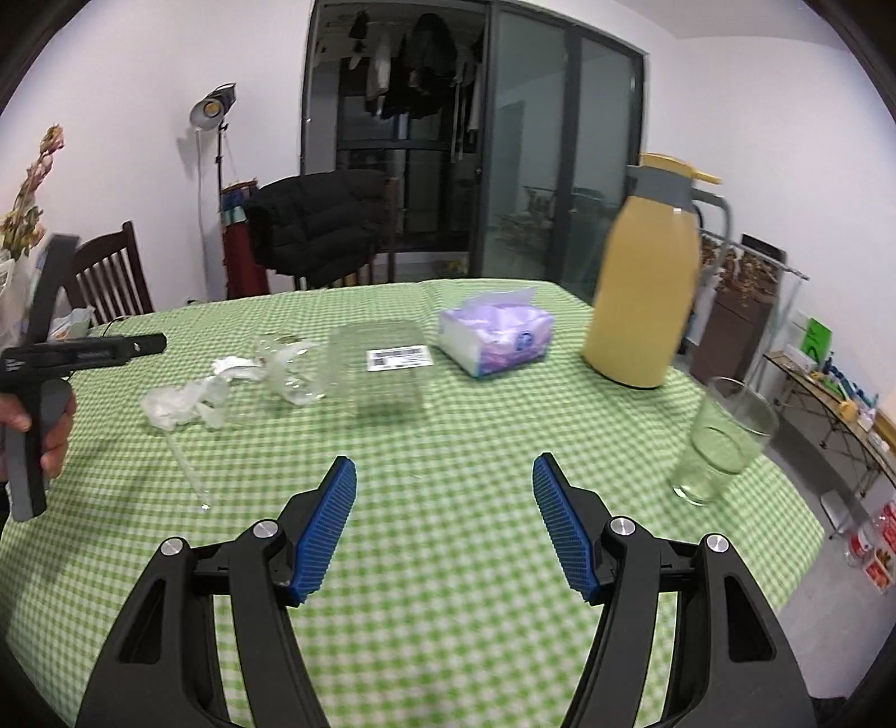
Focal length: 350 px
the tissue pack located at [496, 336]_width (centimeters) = 10.3
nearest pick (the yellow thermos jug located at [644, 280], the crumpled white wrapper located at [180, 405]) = crumpled white wrapper
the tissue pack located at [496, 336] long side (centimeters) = 15.1
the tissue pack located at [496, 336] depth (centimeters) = 39.7
